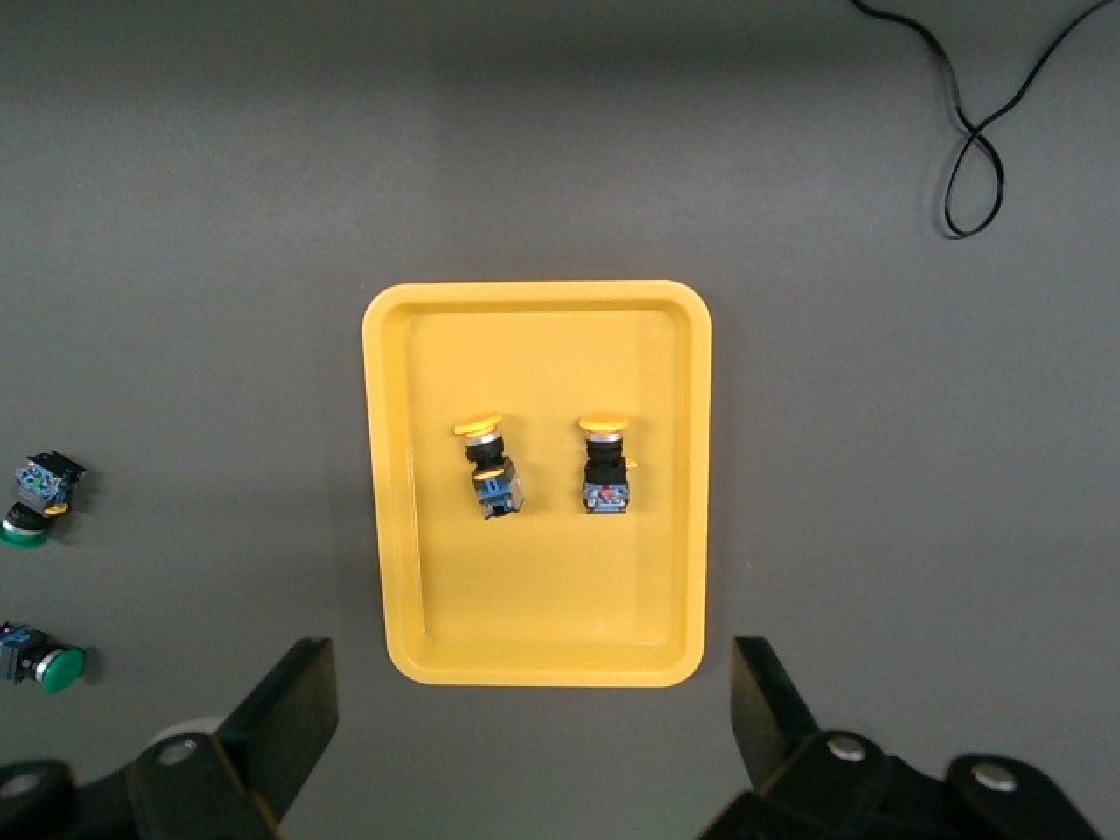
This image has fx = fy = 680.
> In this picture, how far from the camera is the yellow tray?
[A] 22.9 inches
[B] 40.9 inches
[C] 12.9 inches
A
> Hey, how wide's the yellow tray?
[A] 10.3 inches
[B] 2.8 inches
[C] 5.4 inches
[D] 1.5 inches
A
